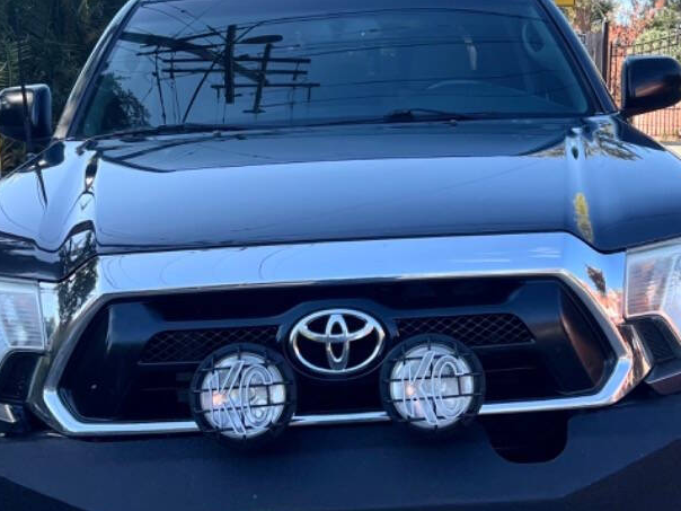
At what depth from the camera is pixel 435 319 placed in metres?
2.09

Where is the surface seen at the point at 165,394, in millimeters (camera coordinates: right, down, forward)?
(-325, 257, 2124)

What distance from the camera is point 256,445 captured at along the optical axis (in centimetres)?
200

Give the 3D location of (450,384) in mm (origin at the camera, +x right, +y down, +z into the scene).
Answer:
(194, 226, 1990)

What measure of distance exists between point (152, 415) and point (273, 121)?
4.38 ft

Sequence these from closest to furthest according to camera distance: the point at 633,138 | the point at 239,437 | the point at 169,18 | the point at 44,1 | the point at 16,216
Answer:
the point at 239,437, the point at 16,216, the point at 633,138, the point at 169,18, the point at 44,1

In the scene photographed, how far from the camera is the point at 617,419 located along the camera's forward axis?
201 cm

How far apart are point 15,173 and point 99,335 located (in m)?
1.14

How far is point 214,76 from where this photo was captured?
3474mm

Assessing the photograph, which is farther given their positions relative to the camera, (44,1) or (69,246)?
(44,1)

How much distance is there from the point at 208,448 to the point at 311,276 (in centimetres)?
36

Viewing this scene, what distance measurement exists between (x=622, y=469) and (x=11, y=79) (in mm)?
12861

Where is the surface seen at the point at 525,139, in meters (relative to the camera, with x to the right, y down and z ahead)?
(0.47, -0.29, 2.81)

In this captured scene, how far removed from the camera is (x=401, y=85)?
340cm

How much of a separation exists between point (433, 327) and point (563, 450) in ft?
1.05

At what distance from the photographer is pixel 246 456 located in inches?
79.4

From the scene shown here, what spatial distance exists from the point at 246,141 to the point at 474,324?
1082 millimetres

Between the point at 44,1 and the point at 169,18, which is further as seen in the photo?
the point at 44,1

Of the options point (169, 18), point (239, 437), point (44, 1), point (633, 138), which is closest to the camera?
point (239, 437)

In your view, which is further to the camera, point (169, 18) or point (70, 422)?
point (169, 18)

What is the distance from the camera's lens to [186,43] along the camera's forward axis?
12.0 ft

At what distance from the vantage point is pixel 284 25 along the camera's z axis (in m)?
3.66

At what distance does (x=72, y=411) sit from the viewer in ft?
6.87
